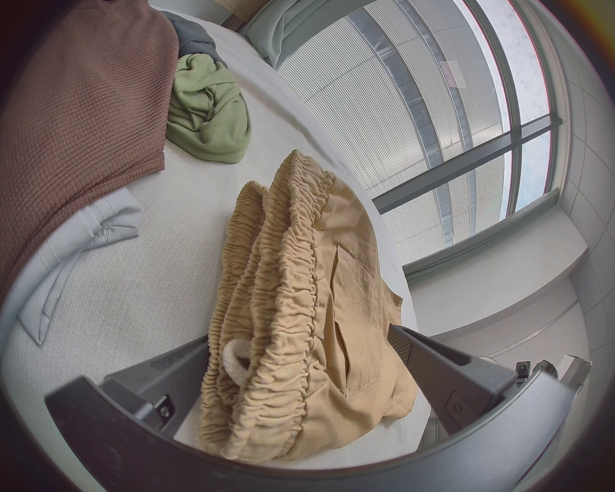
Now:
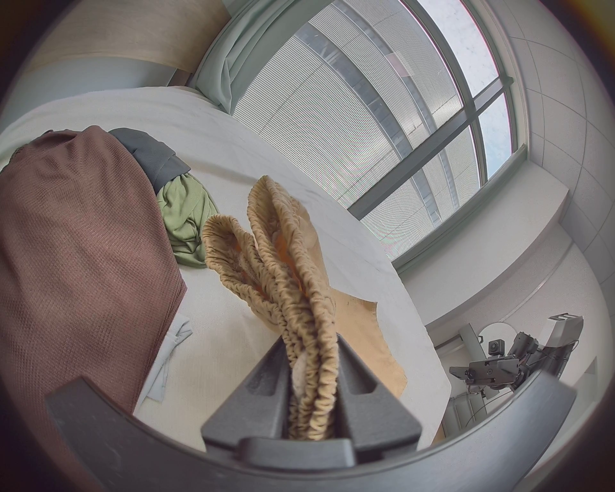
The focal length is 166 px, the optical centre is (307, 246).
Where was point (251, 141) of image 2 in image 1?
[289, 100]
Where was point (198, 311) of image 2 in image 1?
[164, 208]
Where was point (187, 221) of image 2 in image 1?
[204, 91]
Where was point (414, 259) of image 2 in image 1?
[416, 274]
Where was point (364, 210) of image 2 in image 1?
[380, 209]
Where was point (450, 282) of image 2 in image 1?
[445, 306]
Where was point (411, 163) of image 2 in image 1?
[438, 174]
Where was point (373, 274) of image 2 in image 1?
[383, 273]
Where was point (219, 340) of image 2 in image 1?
[180, 269]
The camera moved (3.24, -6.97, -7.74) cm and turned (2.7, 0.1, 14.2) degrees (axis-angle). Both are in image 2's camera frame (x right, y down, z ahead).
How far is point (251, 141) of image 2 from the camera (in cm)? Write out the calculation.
In image 1: (289, 100)
Lens distortion: too large to triangulate
Estimated depth ≈ 66.9 cm
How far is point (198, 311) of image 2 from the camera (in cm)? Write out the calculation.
In image 1: (164, 208)
Lens distortion: too large to triangulate
Estimated depth ≈ 15.8 cm
